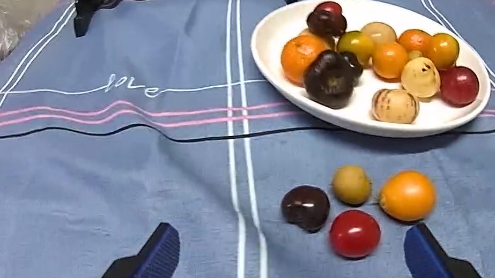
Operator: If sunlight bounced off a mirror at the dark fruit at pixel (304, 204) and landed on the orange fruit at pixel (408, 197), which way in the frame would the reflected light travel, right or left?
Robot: Right.
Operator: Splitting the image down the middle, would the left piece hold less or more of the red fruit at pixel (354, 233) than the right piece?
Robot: Less.
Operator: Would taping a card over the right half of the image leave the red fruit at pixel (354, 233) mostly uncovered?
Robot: No.
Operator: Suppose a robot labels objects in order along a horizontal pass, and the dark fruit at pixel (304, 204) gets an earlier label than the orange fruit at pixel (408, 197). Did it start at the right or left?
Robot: Left.
